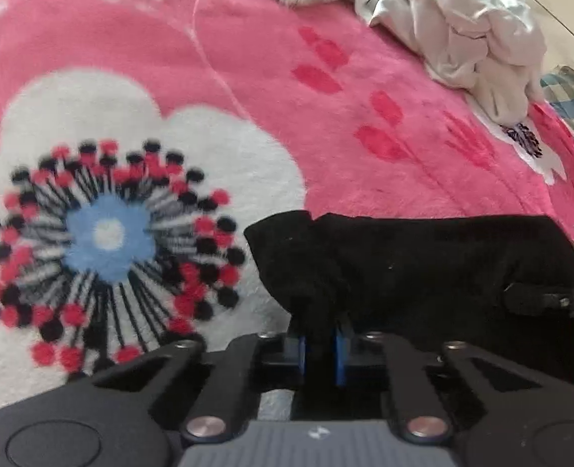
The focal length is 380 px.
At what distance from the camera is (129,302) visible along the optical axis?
15.1 centimetres

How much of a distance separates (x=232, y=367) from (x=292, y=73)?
0.293 m

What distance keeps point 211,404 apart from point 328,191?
0.193 meters

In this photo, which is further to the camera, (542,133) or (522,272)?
(542,133)

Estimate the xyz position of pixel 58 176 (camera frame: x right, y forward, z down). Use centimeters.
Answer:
(-11.9, 16.7, -2.9)

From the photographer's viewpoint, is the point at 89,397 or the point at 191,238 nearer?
the point at 89,397

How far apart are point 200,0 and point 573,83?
105.8cm

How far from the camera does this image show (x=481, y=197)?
0.330m

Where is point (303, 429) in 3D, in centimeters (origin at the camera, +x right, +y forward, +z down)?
(0.2, 5.9, 3.4)

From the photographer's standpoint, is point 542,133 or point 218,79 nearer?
point 218,79

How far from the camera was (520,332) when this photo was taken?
0.671 feet

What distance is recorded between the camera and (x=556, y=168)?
519 millimetres

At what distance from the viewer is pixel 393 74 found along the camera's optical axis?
0.415 metres

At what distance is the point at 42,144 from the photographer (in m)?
0.172

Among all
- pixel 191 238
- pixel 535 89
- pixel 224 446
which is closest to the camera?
pixel 224 446

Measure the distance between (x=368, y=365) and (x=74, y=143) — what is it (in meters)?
0.187

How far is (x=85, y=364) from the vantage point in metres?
0.128

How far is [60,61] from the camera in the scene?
0.208 metres

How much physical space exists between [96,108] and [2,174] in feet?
0.243

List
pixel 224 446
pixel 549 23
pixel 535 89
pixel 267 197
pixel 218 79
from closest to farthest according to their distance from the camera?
1. pixel 224 446
2. pixel 267 197
3. pixel 218 79
4. pixel 535 89
5. pixel 549 23

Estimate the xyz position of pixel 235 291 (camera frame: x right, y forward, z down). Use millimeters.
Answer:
(-24, 174, 27)

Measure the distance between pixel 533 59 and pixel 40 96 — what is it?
0.700 metres

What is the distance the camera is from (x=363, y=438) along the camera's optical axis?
0.056m
